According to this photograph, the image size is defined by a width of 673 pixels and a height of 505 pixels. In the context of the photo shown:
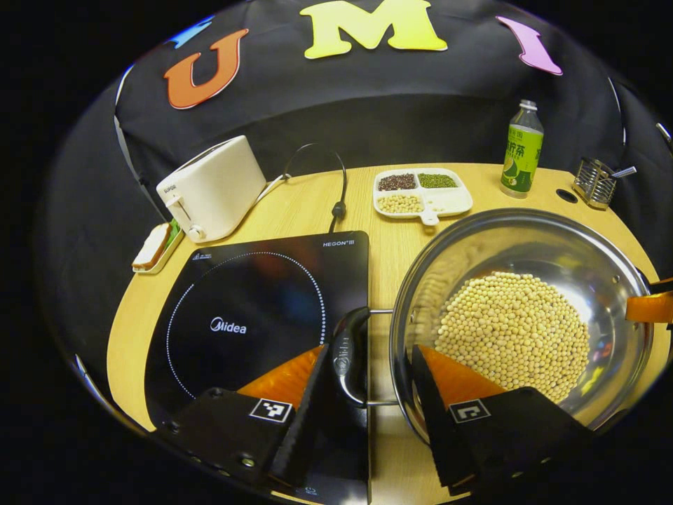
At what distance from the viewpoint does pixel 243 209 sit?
406 mm

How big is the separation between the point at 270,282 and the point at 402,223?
189 millimetres

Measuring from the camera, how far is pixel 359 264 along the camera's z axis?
202 millimetres

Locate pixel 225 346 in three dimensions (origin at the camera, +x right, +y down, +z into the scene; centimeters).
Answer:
(-10.2, 9.1, 16.5)

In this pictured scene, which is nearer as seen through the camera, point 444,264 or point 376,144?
point 444,264

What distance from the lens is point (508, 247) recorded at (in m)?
0.165

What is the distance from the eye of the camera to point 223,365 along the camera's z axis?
0.497ft

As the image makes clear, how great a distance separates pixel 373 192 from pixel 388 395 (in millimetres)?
334

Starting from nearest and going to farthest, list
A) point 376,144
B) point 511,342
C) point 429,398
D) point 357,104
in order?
point 429,398, point 511,342, point 357,104, point 376,144

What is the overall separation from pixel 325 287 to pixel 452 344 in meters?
0.118

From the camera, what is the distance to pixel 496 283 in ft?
0.553

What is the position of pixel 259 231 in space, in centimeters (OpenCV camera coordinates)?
(-13.4, -4.1, 36.8)

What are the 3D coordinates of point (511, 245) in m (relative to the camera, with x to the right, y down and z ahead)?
(0.162, -0.009, 0.163)

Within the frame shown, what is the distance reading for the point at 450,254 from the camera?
0.536ft

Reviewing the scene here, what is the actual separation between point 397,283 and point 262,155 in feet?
1.708

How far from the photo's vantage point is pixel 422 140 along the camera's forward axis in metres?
0.462

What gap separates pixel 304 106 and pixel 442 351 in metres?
0.582

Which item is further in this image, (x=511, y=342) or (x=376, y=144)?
(x=376, y=144)

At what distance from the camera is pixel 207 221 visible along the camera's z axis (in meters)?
0.341

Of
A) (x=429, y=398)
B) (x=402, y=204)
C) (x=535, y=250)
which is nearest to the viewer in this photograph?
(x=429, y=398)

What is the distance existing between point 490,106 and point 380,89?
284 mm

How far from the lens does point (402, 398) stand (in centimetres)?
8.8
